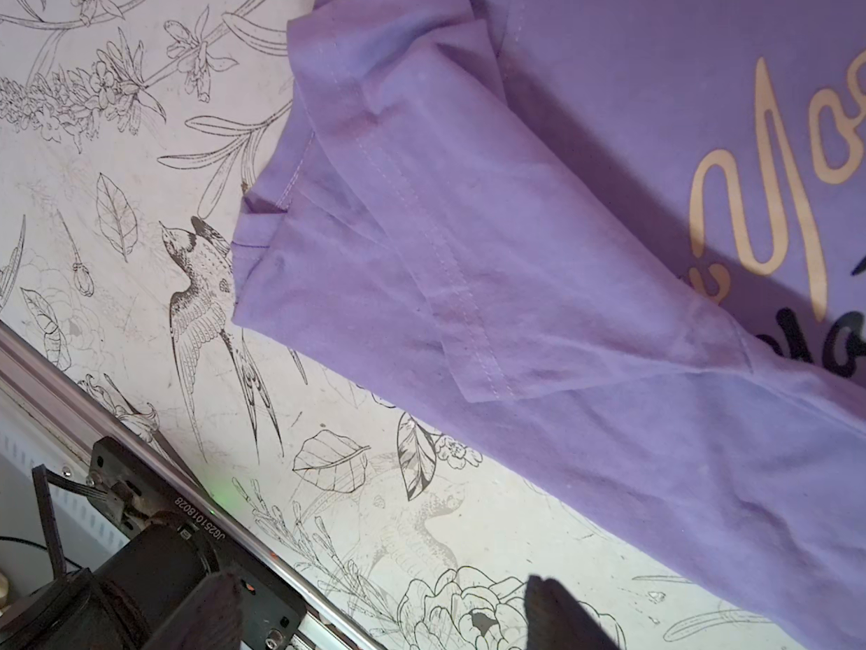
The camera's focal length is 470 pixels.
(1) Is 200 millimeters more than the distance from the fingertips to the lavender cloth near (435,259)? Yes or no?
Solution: Yes.
